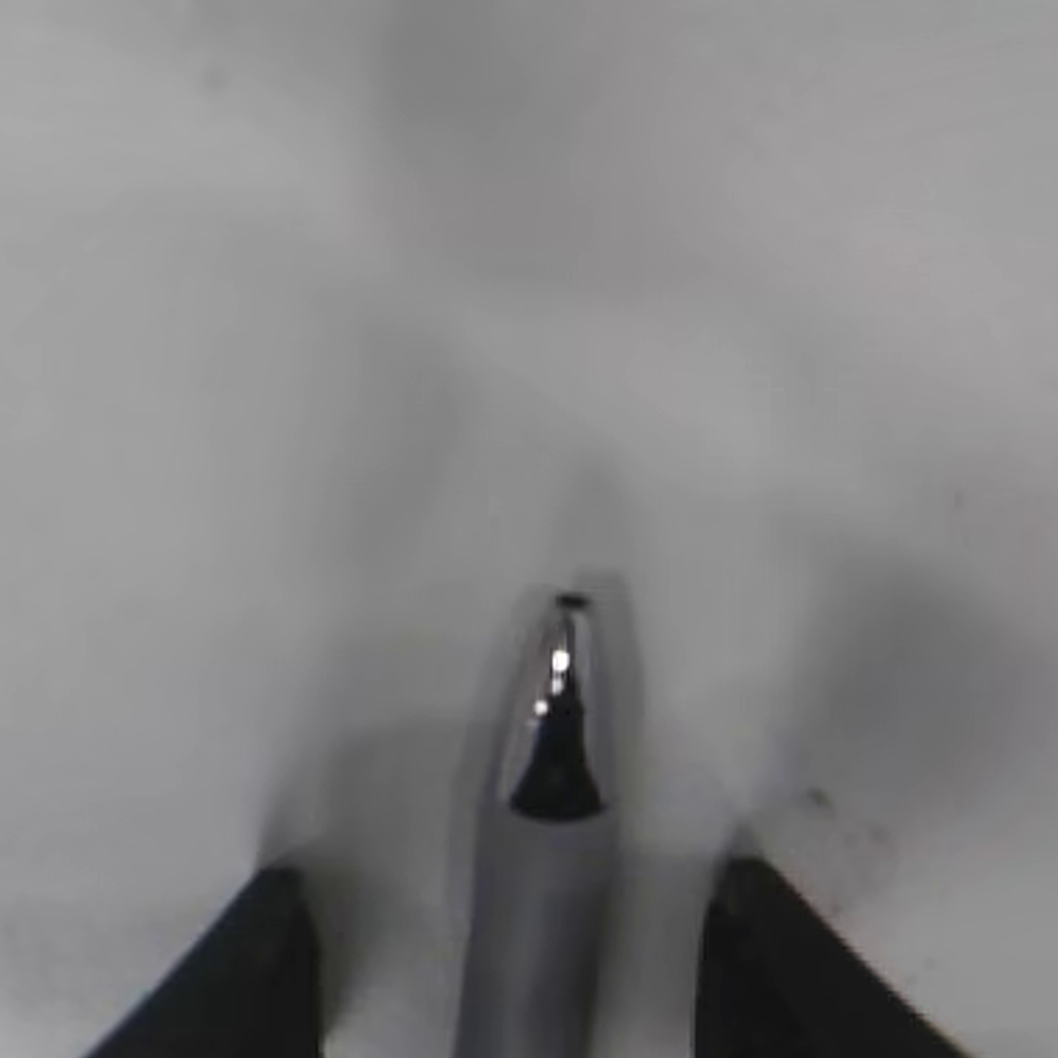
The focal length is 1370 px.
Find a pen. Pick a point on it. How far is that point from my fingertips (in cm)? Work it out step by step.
Where the fingertips would meet: at (500, 905), depth ≈ 12.1 cm
Pen: at (548, 824), depth ≈ 10.5 cm
Forward = object depth − fingertip depth = 10.5 − 12.1 = -1.6 cm
Right of the fingertips ≈ 0.4 cm
Down from the fingertips ≈ -1.0 cm
Straight-line distance = √(forward² + right² + down²) = √((-1.6)² + 0.4² + (-1.0)²) = 1.9 cm
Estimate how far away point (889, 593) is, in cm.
10.5
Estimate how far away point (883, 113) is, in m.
0.09
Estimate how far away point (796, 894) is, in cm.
10.8
